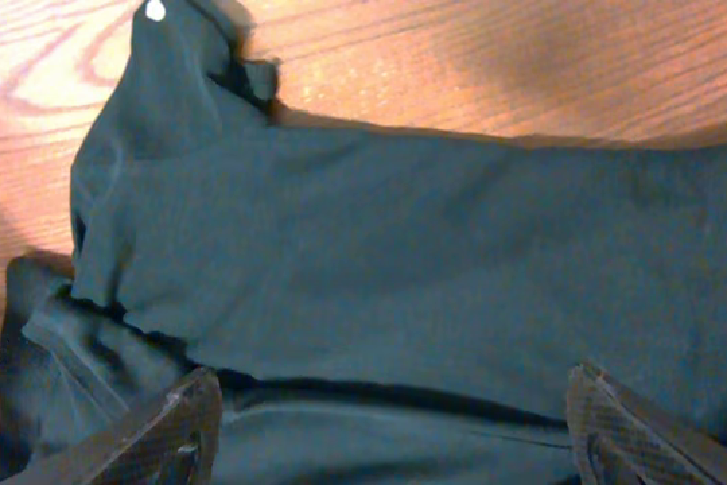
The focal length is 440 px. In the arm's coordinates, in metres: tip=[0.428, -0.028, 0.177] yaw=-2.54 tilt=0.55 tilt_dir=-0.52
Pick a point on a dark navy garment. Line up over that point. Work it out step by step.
Dark navy garment: at (392, 275)
Going straight down, the gripper lands at: (467, 314)
Gap right in the image ≈ -0.050 m
Gap up in the image ≈ 0.023 m
Image right, in the arm's axes = (cos(yaw), sin(yaw)) = (cos(-2.54), sin(-2.54)) = (-0.824, -0.566)
Image up, in the arm's axes = (-sin(yaw), cos(yaw)) = (0.566, -0.824)
Move = gap right * image right + gap up * image up = -0.050 * (-0.824, -0.566) + 0.023 * (0.566, -0.824) = (0.054, 0.009) m
Target = tip + move = (0.428, -0.028) + (0.054, 0.009) = (0.482, -0.019) m
Length of the move = sqrt(0.054^2 + 0.009^2) = 0.055 m
Lined up to begin with (within 0.02 m)? 0.055 >= 0.02, so no
